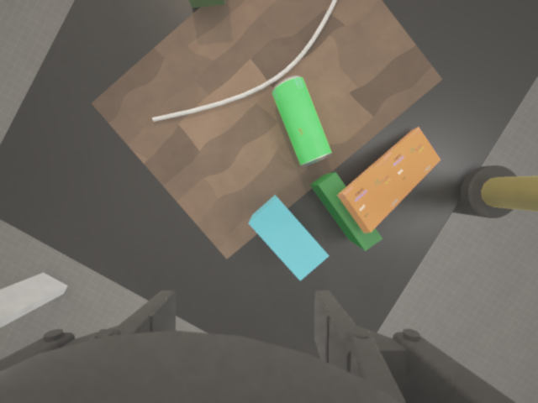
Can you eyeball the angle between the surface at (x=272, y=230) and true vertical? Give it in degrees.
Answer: 90
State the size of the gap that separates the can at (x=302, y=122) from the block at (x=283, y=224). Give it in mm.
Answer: 64
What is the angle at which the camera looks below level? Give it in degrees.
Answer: 86
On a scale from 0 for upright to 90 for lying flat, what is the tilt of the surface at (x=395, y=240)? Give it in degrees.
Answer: 90
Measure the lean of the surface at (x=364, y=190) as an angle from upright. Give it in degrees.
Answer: 66
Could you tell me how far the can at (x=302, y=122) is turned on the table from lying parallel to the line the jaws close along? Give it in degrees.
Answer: 68
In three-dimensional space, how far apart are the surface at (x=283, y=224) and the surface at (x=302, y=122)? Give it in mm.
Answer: 159
